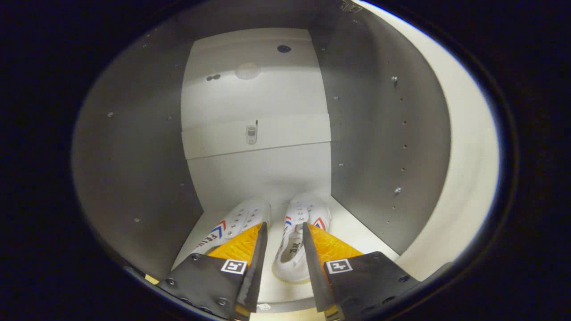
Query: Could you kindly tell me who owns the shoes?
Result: I'm sorry, but the photo doesn't show who owns them.
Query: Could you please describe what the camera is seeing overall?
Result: The view, seen through a round fisheye lens, shows a compartment with grey side walls and pale inner panels. A pair of white shoes with red and blue markings sits inside it. Two gripper fingers with orange parts and black-and-white square markers reach in from the bottom edge.
Query: If I'm looking through this camera, how far away is the point at (379, 133)?
Result: 17.0 centimetres
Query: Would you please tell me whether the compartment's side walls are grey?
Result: Yes, the side walls are grey.
Query: How far away does the small metal fitting at (250, 133) sit from the point where this was shot?
Result: 29.4 centimetres
Query: Give me the depth of the point at (254, 174).
Result: 31.9 centimetres
